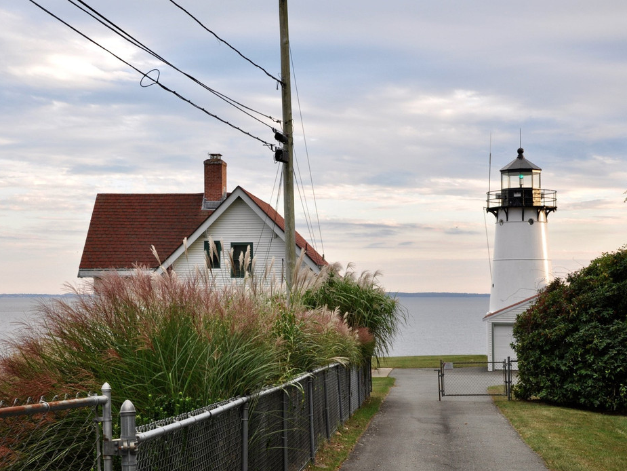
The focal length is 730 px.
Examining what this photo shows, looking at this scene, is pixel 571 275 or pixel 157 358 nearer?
pixel 157 358

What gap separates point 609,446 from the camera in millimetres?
12726

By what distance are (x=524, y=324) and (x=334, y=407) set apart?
995cm

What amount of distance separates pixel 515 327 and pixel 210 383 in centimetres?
1675

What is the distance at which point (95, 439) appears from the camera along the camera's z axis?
532 cm

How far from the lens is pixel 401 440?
42.7 ft

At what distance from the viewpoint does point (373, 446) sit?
12.2 m

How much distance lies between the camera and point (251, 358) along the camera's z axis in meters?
6.88

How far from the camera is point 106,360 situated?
19.5 ft

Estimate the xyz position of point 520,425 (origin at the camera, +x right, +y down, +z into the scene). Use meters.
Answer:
(4.29, 3.92, 15.14)

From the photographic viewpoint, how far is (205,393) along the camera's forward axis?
6221 mm

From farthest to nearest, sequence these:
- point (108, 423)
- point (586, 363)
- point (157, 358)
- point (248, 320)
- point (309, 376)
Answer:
point (586, 363) > point (309, 376) > point (248, 320) > point (157, 358) > point (108, 423)

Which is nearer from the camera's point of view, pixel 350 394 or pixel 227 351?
pixel 227 351

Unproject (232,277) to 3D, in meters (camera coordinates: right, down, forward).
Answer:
(-1.19, 0.62, 10.70)

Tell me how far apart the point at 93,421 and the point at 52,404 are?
2.25ft

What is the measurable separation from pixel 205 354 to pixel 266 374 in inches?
38.0

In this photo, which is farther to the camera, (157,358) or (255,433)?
(255,433)

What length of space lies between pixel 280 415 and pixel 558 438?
7096 millimetres

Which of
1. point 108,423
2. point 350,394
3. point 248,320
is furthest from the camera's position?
point 350,394

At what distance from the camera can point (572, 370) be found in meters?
19.4

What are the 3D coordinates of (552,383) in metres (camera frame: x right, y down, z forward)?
(6.45, 3.99, 19.83)

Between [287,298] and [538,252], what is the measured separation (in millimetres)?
30390

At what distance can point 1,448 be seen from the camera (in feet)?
16.5
